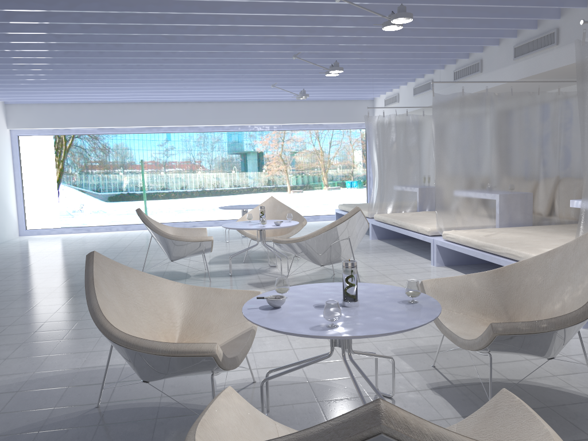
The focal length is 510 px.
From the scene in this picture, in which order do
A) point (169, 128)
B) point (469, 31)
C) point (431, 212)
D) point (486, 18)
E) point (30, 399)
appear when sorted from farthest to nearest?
point (169, 128)
point (431, 212)
point (469, 31)
point (486, 18)
point (30, 399)

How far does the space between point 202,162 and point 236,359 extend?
9.89 m

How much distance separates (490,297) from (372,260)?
3.25 metres

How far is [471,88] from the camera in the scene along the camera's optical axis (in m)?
6.59

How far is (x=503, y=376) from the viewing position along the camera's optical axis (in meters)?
2.64

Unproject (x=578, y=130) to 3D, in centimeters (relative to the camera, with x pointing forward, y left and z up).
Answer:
(572, -320, 102)

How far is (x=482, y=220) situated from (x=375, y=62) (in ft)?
8.46

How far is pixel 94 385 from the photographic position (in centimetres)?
271

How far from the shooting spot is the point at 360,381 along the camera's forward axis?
2.64m

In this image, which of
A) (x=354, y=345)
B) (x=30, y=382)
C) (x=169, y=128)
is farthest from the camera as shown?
(x=169, y=128)

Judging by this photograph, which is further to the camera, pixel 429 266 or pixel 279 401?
pixel 429 266

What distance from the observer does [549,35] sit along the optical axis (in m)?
5.03

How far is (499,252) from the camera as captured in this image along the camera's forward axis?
4320 mm

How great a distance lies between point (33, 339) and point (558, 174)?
17.8ft

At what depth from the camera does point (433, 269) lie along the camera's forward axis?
5411mm

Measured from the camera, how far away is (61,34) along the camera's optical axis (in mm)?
5140

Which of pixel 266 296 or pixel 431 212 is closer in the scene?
pixel 266 296

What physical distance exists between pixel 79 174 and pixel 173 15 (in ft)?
25.1

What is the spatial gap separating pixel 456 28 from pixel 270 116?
542cm

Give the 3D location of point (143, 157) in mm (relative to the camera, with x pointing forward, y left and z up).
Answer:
(11479, 3398, 1417)

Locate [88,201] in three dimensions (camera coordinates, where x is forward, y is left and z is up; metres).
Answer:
(11.38, 4.60, 0.42)

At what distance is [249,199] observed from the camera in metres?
12.0
